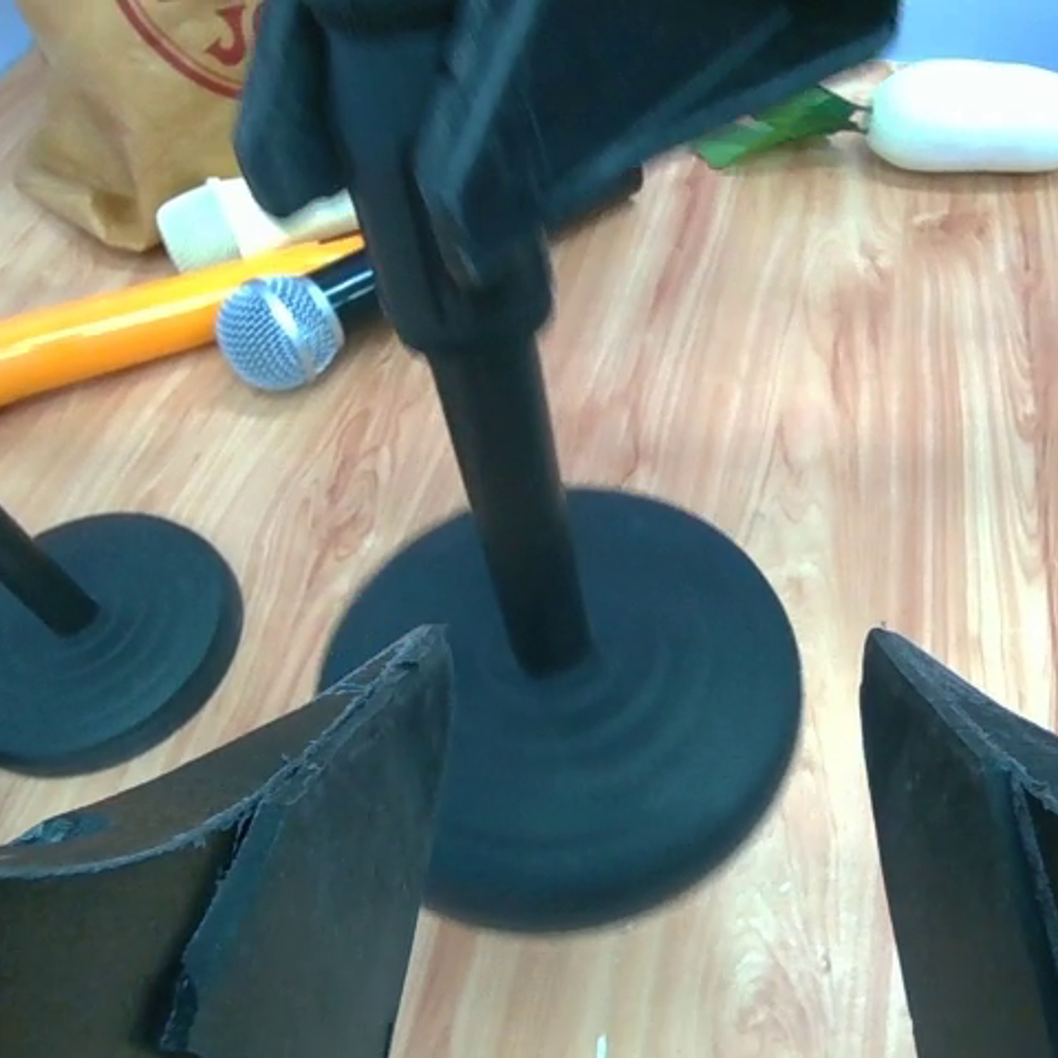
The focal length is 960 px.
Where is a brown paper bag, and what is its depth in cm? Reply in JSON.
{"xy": [144, 56], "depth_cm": 42.6}
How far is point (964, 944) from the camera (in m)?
0.098
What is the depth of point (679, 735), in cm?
19.2
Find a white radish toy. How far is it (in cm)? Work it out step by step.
Location: (968, 115)
Edge pixels: (986, 170), (988, 62)
Size in pixels = √((988 − 986)² + (170 − 62)²) = 108 px
Real size ≈ 5.8 cm
Depth = focal length × real size / size in pixels = 960 × 5.8 / 108 = 51.6 cm
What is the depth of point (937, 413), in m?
0.441
